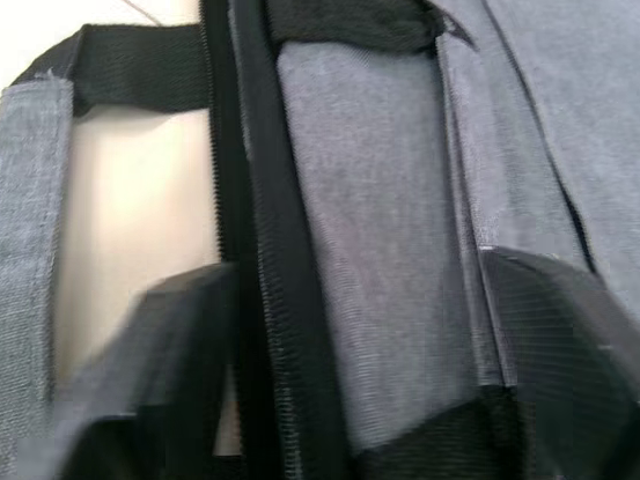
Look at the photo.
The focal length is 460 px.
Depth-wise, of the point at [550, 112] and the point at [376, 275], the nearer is the point at [376, 275].
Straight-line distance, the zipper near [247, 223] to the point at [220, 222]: 0.012 m.
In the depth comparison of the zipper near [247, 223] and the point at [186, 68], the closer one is the zipper near [247, 223].
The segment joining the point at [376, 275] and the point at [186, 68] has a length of 0.084 m.
